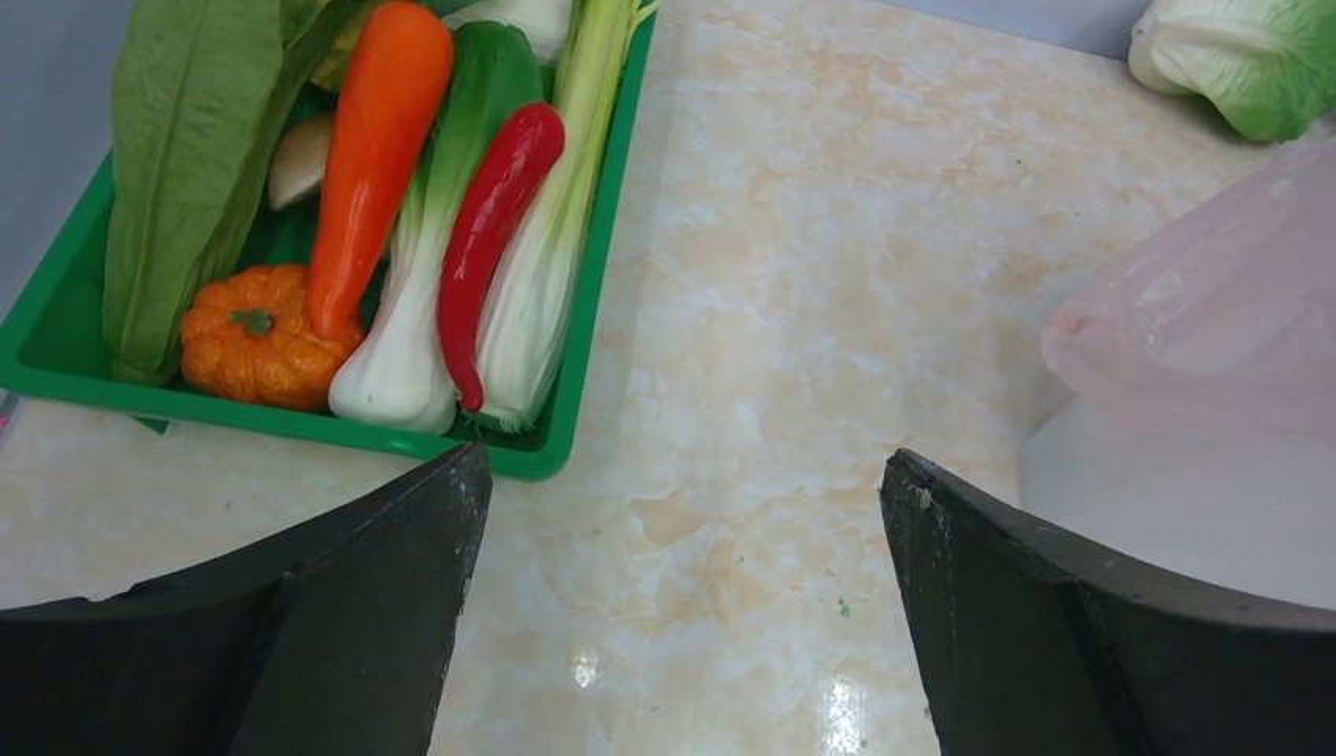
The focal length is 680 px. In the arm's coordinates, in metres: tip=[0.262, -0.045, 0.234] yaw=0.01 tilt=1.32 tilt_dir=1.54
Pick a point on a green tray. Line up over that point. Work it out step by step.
Green tray: at (52, 353)
Going straight down, the gripper lands at: (601, 600)
Error right in the picture ≈ -0.251 m
Error up in the picture ≈ 0.090 m
Picture right, in the arm's axes = (cos(yaw), sin(yaw)) = (cos(0.01), sin(0.01)) = (1.000, 0.010)
Picture up, in the arm's axes = (-sin(yaw), cos(yaw)) = (-0.010, 1.000)
Move = error right * picture right + error up * picture up = -0.251 * (1.000, 0.010) + 0.090 * (-0.010, 1.000) = (-0.252, 0.087) m
Target = tip + move = (0.262, -0.045) + (-0.252, 0.087) = (0.010, 0.042) m
Length of the move = sqrt((-0.252)^2 + 0.087^2) = 0.267 m
Lined up to begin with (within 0.02 m)? 0.267 >= 0.02, so no
